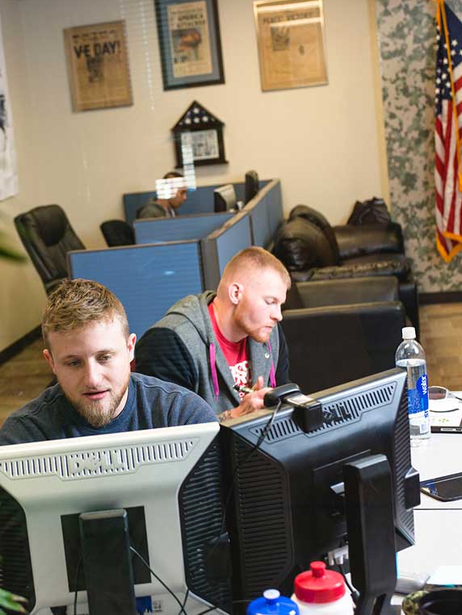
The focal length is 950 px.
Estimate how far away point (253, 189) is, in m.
6.359
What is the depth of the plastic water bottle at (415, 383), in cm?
243.2
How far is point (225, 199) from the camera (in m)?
5.707
